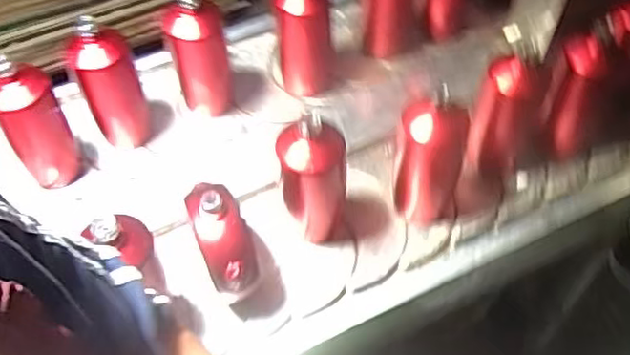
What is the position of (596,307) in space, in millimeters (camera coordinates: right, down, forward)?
(606, 281, 1431)

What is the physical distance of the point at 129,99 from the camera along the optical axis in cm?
93.3

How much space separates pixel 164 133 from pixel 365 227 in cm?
32.0

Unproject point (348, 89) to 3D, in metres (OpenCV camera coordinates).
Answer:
(0.050, -0.131, 0.983)

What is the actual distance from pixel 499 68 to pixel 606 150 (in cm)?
24.0

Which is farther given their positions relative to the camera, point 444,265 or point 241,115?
point 241,115

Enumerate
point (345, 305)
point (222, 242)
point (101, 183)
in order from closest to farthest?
point (222, 242) → point (345, 305) → point (101, 183)

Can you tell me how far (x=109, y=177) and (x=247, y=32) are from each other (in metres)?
0.316

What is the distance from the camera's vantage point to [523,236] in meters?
0.836

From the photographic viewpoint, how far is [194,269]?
2.749ft

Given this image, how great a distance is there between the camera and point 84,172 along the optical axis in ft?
2.997

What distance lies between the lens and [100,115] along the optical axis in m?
0.916

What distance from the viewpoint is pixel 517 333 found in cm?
133.9

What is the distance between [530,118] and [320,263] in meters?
0.378

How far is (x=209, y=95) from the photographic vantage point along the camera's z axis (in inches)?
37.28

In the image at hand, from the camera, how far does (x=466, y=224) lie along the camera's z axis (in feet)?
2.767

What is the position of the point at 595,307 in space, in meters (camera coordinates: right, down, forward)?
(0.604, 0.281, 1.433)

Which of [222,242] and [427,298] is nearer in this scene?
[222,242]

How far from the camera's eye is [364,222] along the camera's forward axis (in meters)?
0.858

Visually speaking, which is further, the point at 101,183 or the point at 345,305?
the point at 101,183

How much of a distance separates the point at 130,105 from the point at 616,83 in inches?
28.29

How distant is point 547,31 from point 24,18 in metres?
1.244

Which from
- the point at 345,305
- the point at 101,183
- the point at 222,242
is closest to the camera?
the point at 222,242
